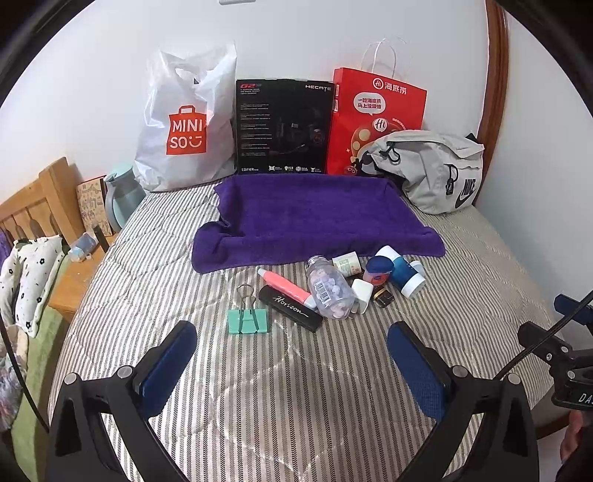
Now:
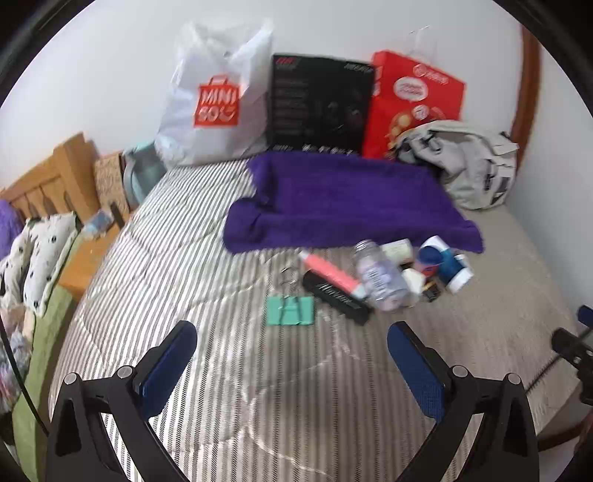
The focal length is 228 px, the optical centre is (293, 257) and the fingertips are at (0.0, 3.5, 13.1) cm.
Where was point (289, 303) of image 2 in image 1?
[247, 315]
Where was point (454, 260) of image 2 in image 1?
[406, 266]
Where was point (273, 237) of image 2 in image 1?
[235, 257]
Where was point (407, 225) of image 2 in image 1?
[363, 237]
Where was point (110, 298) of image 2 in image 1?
[99, 315]
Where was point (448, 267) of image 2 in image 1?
[400, 274]
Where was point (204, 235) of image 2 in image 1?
[177, 257]
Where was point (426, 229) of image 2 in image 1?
[381, 239]
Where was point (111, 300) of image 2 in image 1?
[100, 317]
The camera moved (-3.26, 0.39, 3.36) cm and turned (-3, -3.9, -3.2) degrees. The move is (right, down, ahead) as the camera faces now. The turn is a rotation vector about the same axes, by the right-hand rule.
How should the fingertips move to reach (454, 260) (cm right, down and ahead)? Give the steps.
Same point in image 1: (406, 266)
Lens distortion: too large to triangulate
Depth by eye ≈ 23.0 cm
Right of the camera ≈ 19.9 cm
Down from the camera ≈ 0.3 cm
From the fingertips = (right, down, depth) − fingertips = (19.9, 0.3, 23.0) − (0.0, 3.5, 13.1) = (19.9, -3.2, 9.9) cm
Is that point where the fingertips would close? no
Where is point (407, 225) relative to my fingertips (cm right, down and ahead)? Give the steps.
Same point in image 1: (363, 237)
Lens distortion: too large to triangulate
Depth by eye ≈ 26.2 cm
Right of the camera ≈ 14.6 cm
Down from the camera ≈ -4.0 cm
From the fingertips = (right, down, depth) − fingertips = (14.6, -4.0, 26.2) − (0.0, 3.5, 13.1) = (14.6, -7.5, 13.1) cm
Is that point where the fingertips would close? no
